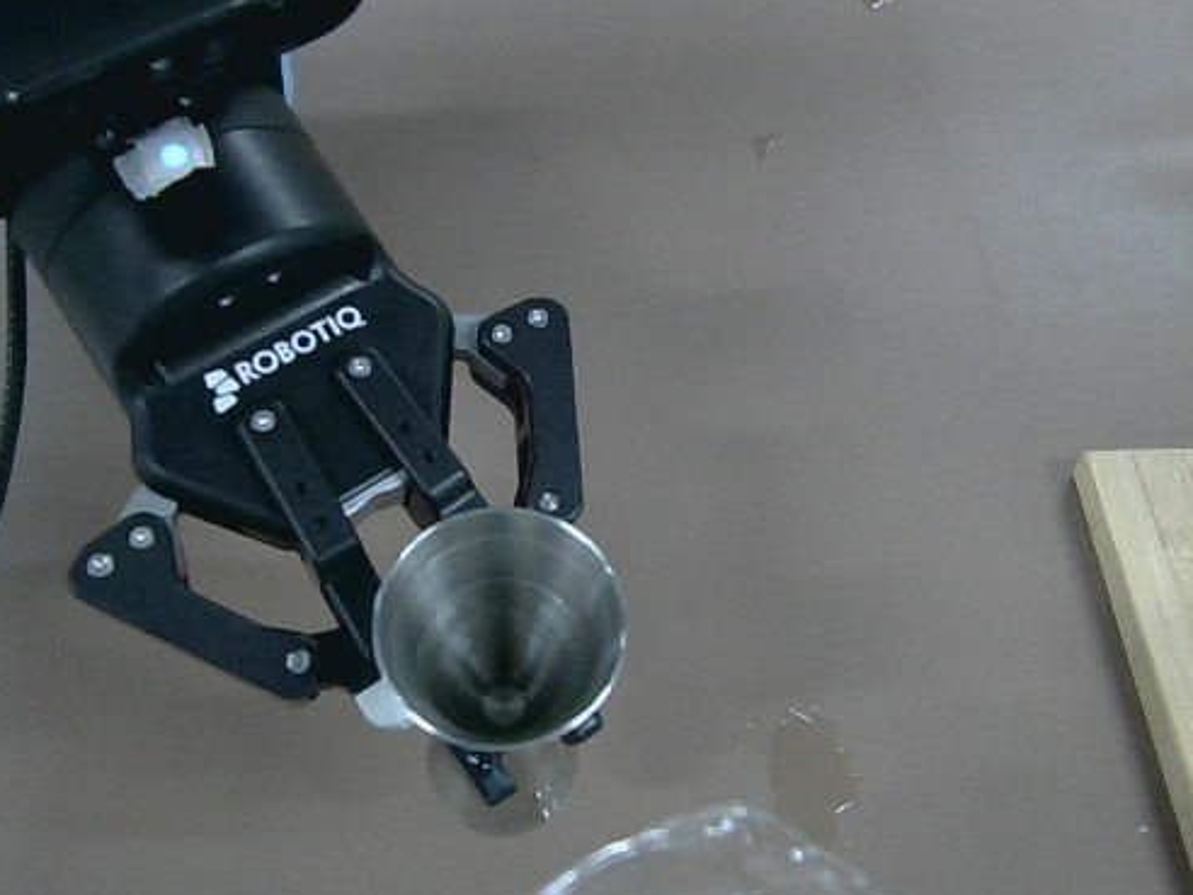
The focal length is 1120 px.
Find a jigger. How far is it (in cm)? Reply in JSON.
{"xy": [498, 631], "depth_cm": 25.7}
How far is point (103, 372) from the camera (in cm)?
27.1
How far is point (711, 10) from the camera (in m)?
0.676
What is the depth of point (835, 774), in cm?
42.3
